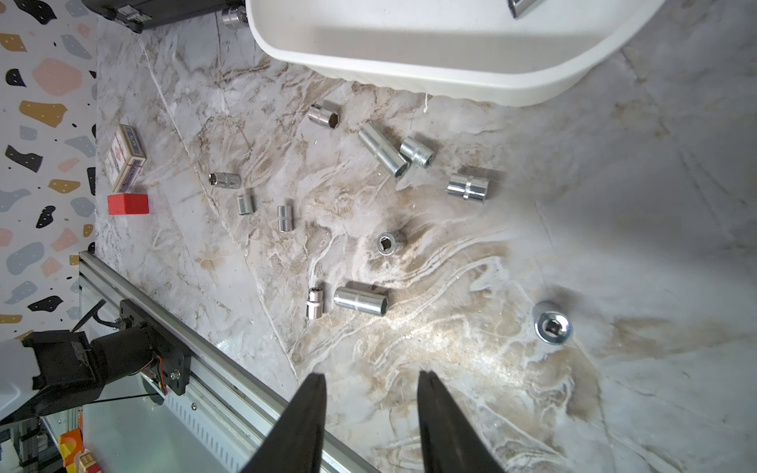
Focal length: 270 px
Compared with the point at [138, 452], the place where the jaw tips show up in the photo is higher.
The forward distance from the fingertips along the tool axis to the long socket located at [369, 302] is 11.4 centimeters.
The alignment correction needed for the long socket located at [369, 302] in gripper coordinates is 0.5 centimeters to the left and 6.0 centimeters down.
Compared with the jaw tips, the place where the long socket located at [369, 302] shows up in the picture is higher.
